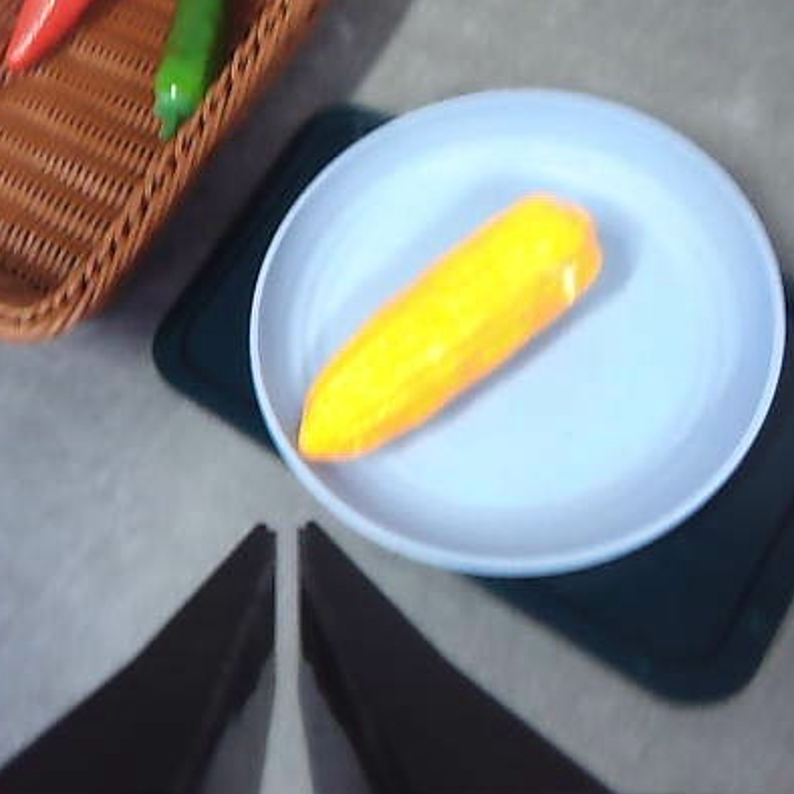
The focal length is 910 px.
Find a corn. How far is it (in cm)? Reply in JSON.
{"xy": [452, 325], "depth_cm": 33.6}
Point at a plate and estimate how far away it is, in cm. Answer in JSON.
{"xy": [670, 458], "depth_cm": 33.4}
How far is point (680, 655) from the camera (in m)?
0.315
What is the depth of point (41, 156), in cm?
46.0
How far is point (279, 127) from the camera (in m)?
0.453
